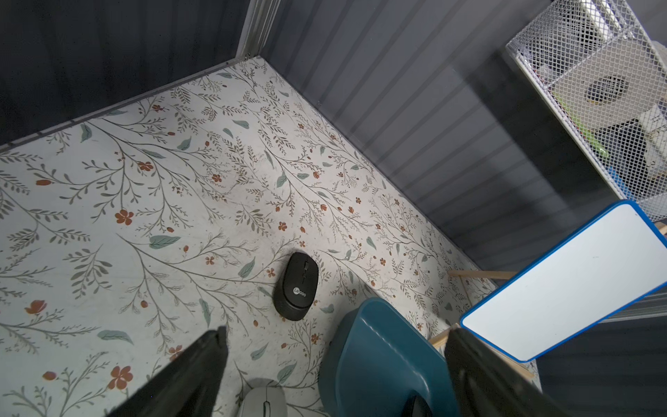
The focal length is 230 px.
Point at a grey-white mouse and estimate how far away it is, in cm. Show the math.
Location: (265, 403)
Endpoints: (243, 401), (286, 401)
Span in the image = 286 − 243 = 43 px
Real span ≈ 5.0 cm
Distance from the camera = focal length × real span ÷ span in the image = 230 × 5.0 ÷ 43 = 26.7 cm
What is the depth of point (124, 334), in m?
0.245
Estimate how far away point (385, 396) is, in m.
0.376
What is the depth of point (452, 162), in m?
0.610
